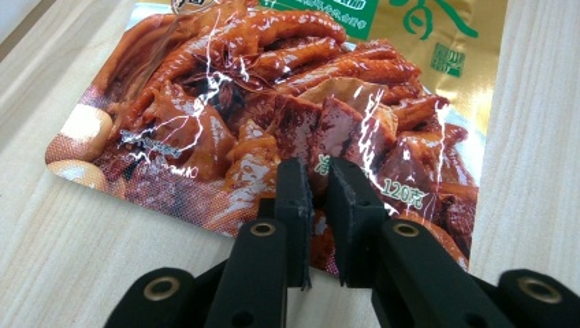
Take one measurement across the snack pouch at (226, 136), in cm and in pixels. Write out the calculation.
Physical size ≈ 17.4 cm
Opposite edges: (55, 136), (484, 136)
Size in the image = 484 - 55 = 429 px
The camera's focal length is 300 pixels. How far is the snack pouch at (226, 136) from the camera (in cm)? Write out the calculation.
Depth = focal length · physical size / size in the image = 300 · 17.4 / 429 = 12.2 cm
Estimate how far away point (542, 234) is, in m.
0.113
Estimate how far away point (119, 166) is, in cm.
11.3
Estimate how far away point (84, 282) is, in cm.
10.7
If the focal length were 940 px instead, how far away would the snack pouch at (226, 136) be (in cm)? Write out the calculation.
Depth = focal length · physical size / size in the image = 940 · 17.4 / 429 = 38.1 cm
